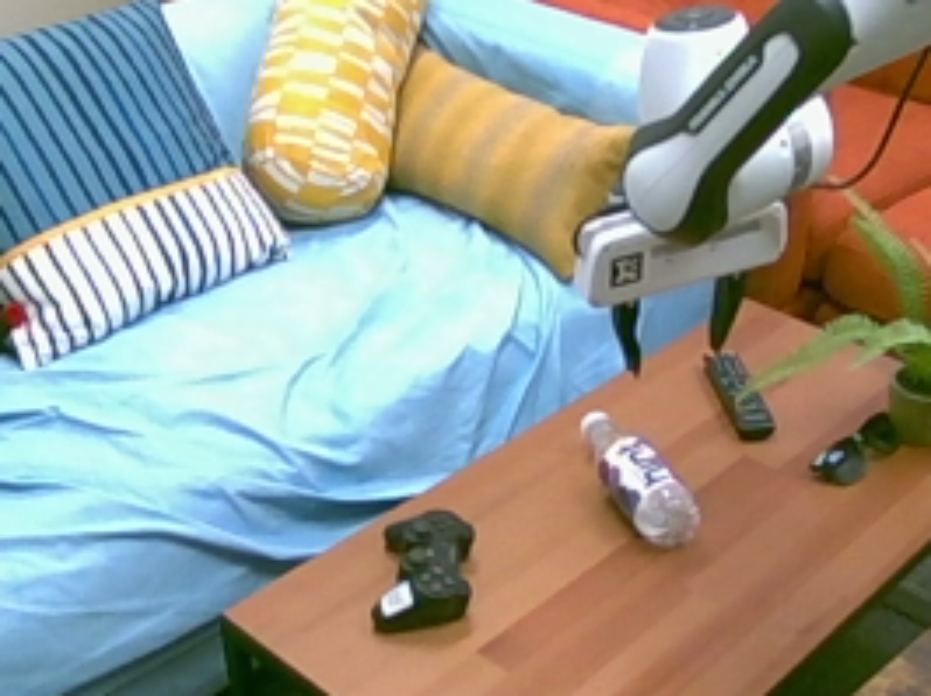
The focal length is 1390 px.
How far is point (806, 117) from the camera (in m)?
1.06
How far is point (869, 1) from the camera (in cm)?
87.0
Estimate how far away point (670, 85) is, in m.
1.10
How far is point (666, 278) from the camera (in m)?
1.24
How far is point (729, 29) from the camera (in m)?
1.08
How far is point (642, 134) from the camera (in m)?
1.03
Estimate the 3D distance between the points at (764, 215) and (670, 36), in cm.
21.7
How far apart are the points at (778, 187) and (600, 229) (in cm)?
18.5
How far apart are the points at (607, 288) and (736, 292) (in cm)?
14.5
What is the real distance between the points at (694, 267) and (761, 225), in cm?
7.0
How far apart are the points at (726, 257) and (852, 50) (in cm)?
37.2
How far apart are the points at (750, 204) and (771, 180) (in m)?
0.02
